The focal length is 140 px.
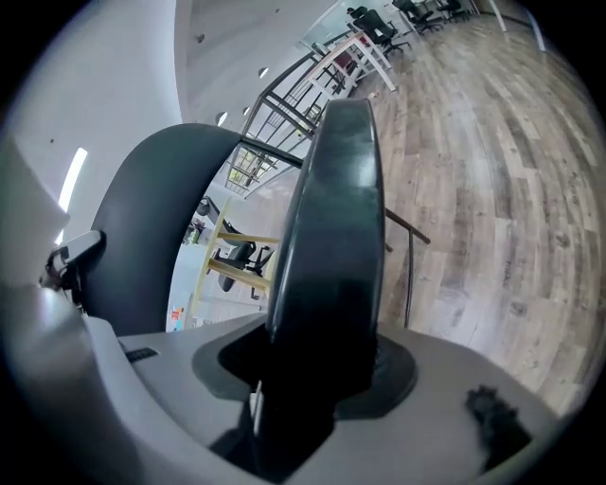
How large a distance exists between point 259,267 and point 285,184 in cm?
144.8

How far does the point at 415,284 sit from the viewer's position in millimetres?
526

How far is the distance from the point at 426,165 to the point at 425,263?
0.565 meters

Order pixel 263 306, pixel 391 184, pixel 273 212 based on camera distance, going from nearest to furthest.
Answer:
pixel 391 184 < pixel 263 306 < pixel 273 212

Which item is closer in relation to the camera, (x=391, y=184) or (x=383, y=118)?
(x=391, y=184)

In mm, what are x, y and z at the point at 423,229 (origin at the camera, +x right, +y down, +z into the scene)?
(551, -57, 565)

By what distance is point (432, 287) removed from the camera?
466 mm

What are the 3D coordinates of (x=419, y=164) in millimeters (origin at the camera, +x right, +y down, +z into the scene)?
(661, -454, 648)

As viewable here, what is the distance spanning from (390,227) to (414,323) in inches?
18.93

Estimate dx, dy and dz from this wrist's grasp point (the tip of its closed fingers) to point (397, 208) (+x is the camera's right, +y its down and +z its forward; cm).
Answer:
(50.4, -23.5, 59.7)

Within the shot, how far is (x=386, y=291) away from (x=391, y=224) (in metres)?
0.349

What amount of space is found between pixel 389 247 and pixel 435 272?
0.244m

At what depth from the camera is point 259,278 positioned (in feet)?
2.131

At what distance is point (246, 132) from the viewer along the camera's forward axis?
175.7 cm

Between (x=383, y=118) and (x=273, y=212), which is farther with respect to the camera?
(x=273, y=212)

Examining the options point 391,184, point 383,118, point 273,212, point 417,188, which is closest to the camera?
point 417,188

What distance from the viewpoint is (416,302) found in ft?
1.628

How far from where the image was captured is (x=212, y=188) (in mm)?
4467

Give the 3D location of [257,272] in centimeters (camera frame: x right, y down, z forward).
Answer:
(-56.4, 34.5, 153.5)

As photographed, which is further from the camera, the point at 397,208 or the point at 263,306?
the point at 263,306

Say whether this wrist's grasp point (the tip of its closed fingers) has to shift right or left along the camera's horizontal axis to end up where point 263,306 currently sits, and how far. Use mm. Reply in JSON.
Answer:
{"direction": "left", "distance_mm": 484}

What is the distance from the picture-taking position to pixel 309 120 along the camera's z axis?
149.2 centimetres

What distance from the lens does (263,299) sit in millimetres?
1538

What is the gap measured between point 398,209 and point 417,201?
111 millimetres

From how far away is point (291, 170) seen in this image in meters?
2.309

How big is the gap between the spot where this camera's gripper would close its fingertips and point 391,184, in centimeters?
93.9

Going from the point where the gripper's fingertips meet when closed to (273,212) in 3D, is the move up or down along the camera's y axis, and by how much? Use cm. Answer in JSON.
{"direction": "up", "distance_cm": 52.0}
